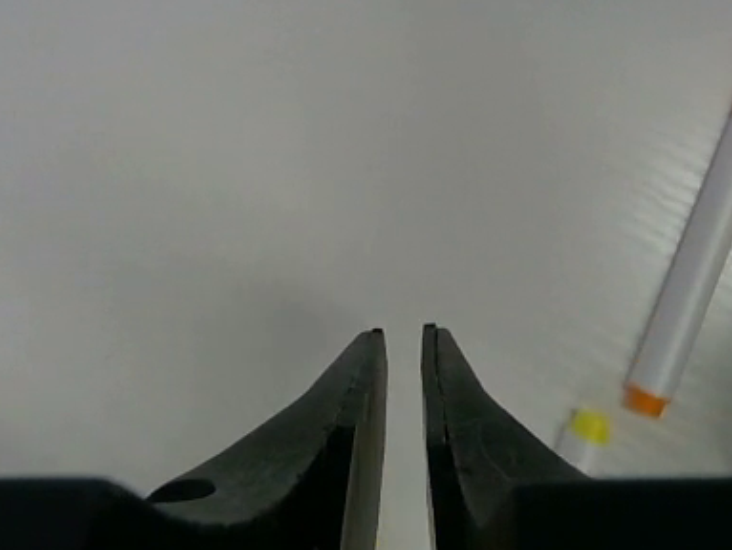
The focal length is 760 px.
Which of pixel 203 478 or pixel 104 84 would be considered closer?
pixel 203 478

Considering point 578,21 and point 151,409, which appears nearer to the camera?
point 578,21

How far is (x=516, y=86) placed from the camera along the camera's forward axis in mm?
232

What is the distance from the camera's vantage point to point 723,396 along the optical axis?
21.9 centimetres

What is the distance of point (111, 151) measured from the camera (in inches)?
10.15

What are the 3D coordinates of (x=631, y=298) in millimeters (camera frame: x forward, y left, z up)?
(225, -81, -7)

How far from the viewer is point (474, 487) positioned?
7.4 cm

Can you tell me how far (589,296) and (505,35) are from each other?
0.283 ft

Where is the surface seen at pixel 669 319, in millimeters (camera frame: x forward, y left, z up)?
(220, -91, -13)

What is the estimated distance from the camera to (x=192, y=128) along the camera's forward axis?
253mm

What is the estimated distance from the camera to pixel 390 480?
23.8 centimetres

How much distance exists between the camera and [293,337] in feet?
0.80

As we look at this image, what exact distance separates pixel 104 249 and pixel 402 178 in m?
0.10

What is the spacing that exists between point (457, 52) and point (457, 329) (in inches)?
3.44

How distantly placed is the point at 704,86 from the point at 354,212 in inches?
4.53

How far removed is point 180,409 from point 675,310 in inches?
6.25

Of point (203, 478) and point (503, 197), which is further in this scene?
point (503, 197)

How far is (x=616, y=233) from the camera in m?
0.23

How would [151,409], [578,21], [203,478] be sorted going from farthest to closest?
1. [151,409]
2. [578,21]
3. [203,478]

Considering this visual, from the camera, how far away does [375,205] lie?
0.24 metres

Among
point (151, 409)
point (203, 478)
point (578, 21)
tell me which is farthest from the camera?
point (151, 409)

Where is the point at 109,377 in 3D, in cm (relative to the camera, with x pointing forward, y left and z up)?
(25.7, 8.3, -3.3)

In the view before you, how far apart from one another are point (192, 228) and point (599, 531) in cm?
22.9
